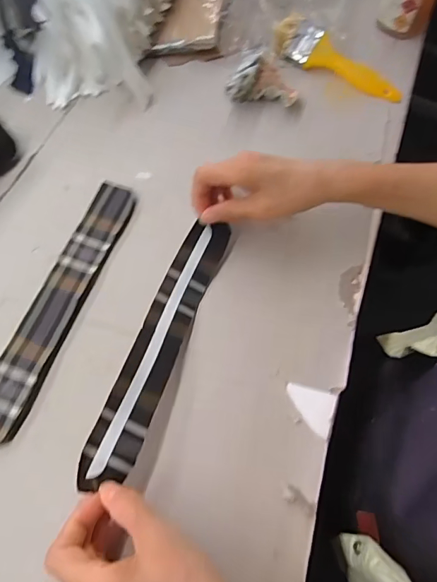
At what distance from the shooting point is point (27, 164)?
0.47 m

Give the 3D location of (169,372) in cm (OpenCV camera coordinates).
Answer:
(-4.1, 6.7, 36.5)

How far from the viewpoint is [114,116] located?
1.617 feet

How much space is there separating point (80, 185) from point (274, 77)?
26.5 cm

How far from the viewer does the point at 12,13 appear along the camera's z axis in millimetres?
488

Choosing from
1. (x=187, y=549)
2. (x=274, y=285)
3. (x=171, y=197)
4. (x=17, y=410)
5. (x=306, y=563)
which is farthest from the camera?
(x=171, y=197)

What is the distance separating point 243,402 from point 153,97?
0.37 metres

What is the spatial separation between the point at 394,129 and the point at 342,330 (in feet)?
0.84

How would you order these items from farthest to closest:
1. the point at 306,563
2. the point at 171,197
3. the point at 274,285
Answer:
the point at 171,197 → the point at 274,285 → the point at 306,563

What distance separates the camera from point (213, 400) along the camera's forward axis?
1.206ft

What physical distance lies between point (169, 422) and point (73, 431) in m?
0.09

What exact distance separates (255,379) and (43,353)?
18.9 cm

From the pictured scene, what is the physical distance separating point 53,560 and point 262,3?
2.092ft

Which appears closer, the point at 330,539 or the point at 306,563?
the point at 306,563

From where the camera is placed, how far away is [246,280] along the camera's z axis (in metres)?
0.42

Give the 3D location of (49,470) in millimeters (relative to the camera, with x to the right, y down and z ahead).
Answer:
(-136, 141, 355)

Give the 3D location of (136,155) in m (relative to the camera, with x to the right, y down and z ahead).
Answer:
(-0.092, -0.153, 0.466)

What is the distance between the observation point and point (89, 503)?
304mm

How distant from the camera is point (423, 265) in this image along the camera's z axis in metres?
0.97

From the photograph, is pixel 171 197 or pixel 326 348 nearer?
pixel 326 348

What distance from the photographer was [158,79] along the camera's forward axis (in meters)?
0.51

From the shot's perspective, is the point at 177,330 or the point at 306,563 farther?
the point at 177,330

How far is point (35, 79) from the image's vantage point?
0.51 m
